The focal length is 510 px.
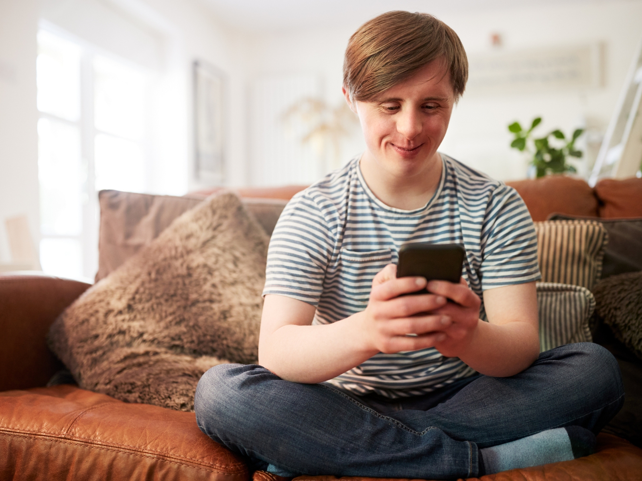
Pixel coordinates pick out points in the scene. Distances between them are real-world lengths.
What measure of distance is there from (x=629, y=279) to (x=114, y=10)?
11.4 ft

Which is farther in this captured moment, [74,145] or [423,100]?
[74,145]

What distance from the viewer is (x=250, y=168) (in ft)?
16.3

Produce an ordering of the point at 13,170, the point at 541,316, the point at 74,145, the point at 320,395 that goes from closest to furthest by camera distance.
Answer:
the point at 320,395 < the point at 541,316 < the point at 13,170 < the point at 74,145

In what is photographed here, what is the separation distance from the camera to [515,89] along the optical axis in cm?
425

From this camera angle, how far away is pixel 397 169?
2.73 feet

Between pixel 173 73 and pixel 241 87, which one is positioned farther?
pixel 241 87

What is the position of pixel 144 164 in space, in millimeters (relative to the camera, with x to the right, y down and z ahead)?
(-1376, -593, 3953)

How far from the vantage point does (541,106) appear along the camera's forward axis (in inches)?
165

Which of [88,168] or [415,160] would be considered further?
[88,168]

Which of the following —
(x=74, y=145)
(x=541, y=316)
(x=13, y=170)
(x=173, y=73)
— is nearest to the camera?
(x=541, y=316)

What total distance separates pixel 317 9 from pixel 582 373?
4.14 meters

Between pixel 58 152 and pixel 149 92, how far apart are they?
1180mm

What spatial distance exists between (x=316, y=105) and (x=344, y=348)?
3.99 metres

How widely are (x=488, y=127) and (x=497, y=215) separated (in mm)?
3689

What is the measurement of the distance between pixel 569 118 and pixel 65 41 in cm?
373

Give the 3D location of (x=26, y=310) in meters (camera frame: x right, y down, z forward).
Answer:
(-0.69, 0.16, 1.19)

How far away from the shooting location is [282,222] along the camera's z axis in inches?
36.4

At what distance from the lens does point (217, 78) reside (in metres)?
4.43

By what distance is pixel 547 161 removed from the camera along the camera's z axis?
2553mm

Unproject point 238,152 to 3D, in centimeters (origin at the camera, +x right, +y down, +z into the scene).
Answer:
(-79, -84, 483)

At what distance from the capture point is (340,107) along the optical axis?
4.54 metres

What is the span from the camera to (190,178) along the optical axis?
4.02 metres
